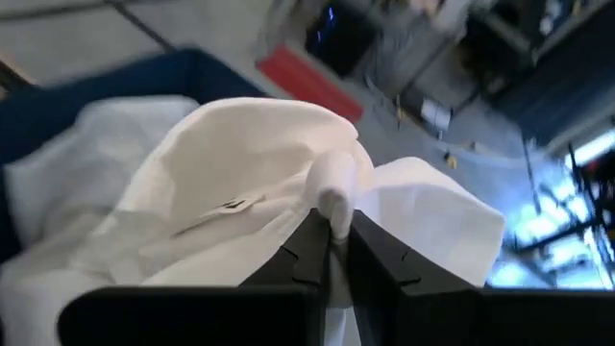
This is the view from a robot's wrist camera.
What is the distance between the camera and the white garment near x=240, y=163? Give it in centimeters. ~16.4cm
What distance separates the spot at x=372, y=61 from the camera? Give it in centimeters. ~289.3cm
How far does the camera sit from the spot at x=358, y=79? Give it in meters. ~2.962m
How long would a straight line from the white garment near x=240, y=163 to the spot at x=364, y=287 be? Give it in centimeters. ~10.3cm
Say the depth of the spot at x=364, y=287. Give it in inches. ~3.2in
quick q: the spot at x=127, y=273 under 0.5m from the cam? yes
